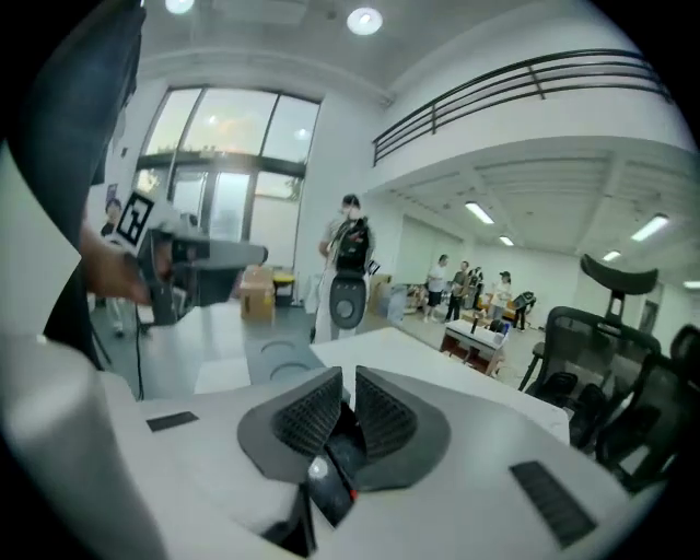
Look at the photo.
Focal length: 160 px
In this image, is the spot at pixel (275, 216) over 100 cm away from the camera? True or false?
true

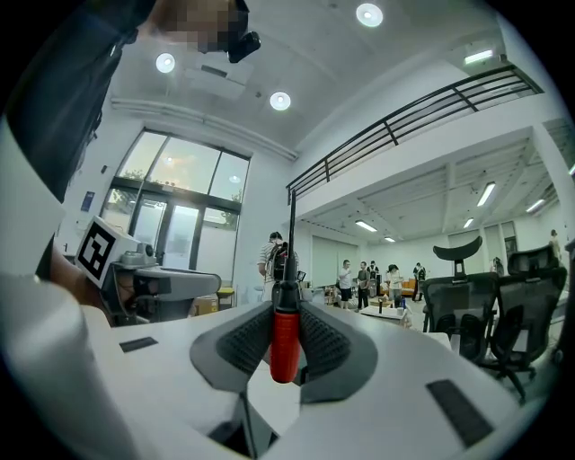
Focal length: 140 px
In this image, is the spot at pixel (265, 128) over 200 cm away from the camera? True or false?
true

